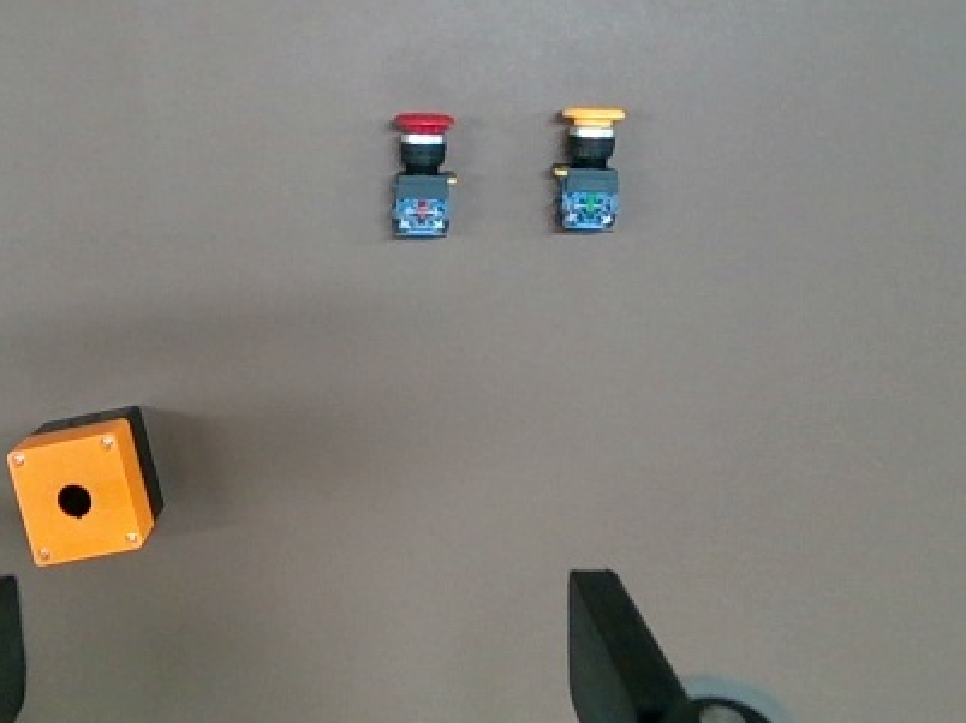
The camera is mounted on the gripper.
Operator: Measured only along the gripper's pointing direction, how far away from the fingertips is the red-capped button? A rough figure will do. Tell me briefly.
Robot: About 44 centimetres.
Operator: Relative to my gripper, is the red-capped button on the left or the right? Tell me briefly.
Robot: Right.
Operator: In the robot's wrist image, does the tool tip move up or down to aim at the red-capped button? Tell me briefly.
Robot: Up, as the camera sees it.
